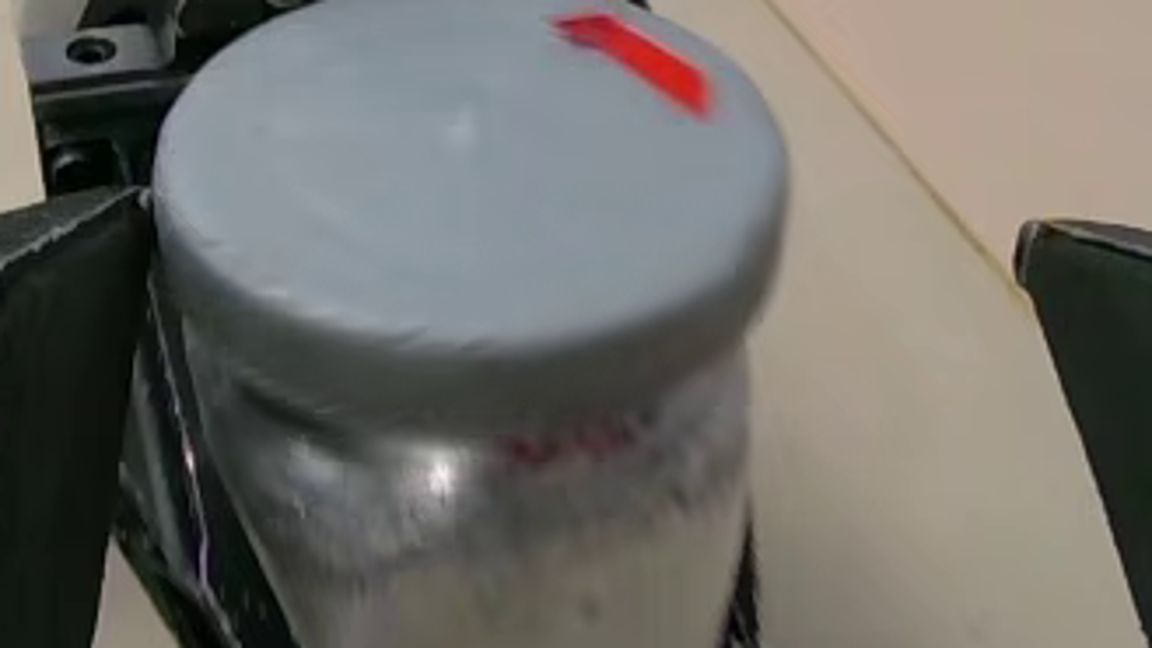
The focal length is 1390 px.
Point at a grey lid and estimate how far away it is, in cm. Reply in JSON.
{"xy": [446, 222], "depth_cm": 9.6}
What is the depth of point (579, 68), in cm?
11.4
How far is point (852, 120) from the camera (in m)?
0.489
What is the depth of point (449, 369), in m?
0.088
